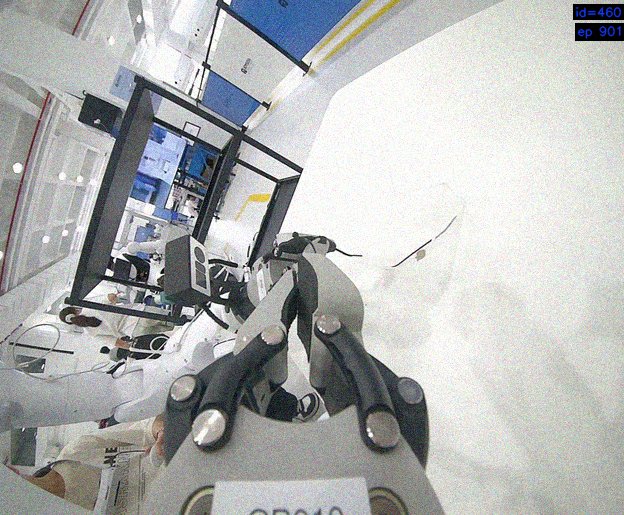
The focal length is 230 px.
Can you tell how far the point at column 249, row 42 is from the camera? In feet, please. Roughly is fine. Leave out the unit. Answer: 9
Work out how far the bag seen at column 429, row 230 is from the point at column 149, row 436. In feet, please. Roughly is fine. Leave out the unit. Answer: 3
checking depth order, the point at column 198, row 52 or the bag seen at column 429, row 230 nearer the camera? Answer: bag seen at column 429, row 230
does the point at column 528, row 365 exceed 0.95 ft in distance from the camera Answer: nope
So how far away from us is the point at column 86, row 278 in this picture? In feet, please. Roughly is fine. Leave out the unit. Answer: 2
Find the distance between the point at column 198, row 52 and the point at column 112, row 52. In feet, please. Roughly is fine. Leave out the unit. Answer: 4
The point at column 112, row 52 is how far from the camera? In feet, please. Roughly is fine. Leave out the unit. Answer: 10
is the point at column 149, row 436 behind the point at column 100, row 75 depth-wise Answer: nope
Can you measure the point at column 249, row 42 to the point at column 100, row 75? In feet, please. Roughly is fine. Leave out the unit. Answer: 7
